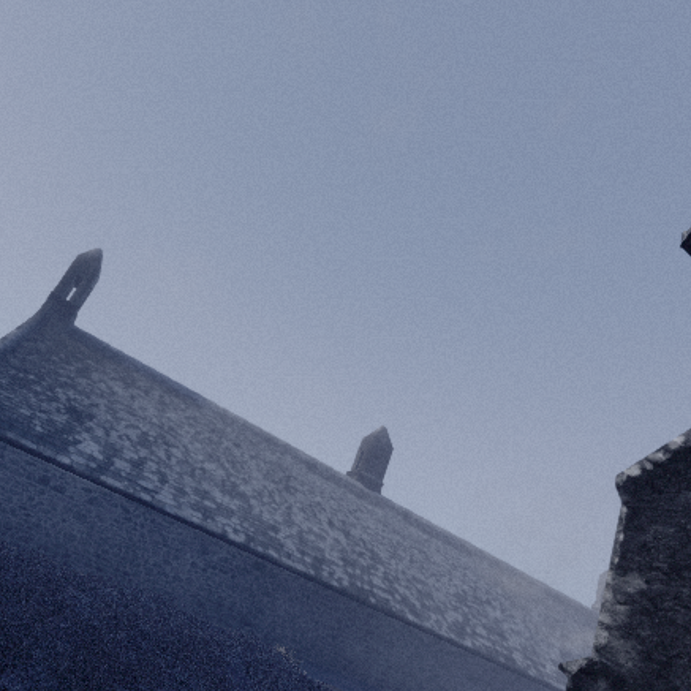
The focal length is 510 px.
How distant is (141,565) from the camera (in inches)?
643

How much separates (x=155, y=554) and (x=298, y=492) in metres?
8.57

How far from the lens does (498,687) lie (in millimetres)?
23066

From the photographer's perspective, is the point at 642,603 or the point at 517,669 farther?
the point at 517,669

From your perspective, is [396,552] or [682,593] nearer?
[682,593]

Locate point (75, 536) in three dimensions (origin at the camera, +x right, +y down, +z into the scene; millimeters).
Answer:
(-9045, 6418, 15495)

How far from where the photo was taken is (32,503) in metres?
15.1

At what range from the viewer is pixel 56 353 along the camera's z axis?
2038 cm

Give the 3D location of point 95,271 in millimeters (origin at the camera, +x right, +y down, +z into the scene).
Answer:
(-12108, -3470, 23587)

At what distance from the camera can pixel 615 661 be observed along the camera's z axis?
4.39m

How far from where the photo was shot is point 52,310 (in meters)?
22.0

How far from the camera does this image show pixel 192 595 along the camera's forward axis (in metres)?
17.0

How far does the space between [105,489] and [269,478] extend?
8522mm

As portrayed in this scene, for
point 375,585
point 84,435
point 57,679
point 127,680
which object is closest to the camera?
point 57,679

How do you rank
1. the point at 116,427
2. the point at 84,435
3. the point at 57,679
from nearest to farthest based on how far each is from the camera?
the point at 57,679 < the point at 84,435 < the point at 116,427

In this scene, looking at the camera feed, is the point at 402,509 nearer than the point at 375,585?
No

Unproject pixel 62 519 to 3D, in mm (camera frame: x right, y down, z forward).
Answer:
(-9424, 5811, 15431)

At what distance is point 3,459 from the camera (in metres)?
15.0

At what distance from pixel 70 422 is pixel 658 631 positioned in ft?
60.4

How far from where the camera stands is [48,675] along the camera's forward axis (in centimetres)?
454

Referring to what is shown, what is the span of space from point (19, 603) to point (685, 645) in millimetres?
7535

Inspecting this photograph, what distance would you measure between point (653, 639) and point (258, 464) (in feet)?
68.7

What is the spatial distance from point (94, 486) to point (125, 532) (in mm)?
1936
